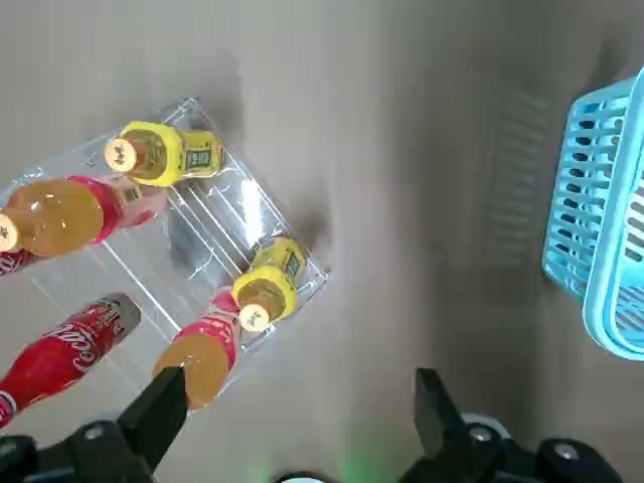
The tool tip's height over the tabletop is 42.1cm.
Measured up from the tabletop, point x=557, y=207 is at 2.0cm.
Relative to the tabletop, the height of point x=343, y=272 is 0.0cm.
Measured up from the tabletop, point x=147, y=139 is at 19.1cm.
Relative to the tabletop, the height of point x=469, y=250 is 0.0cm.
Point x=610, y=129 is 11.6cm above the tabletop.
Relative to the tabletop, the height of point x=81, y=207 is 23.8cm.
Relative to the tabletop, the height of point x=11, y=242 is 29.4cm.
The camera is 55.9cm above the tabletop.
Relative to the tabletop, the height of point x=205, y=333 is 21.1cm.
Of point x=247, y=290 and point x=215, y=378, point x=215, y=378 is higher.
